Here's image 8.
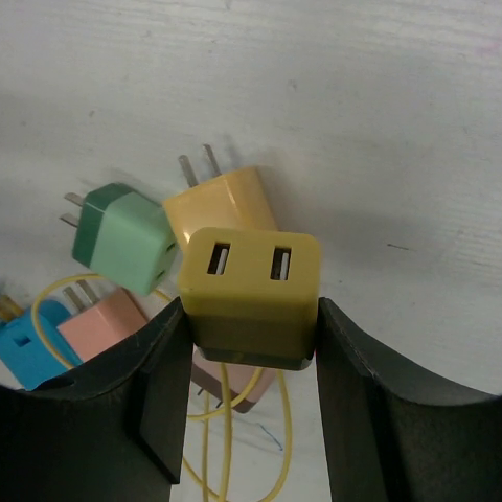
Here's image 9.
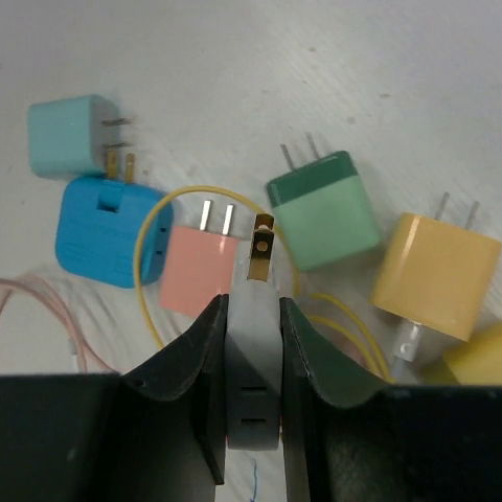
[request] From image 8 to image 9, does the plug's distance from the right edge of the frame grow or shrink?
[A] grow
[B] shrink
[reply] A
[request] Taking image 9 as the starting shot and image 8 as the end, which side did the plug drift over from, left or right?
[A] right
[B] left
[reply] B
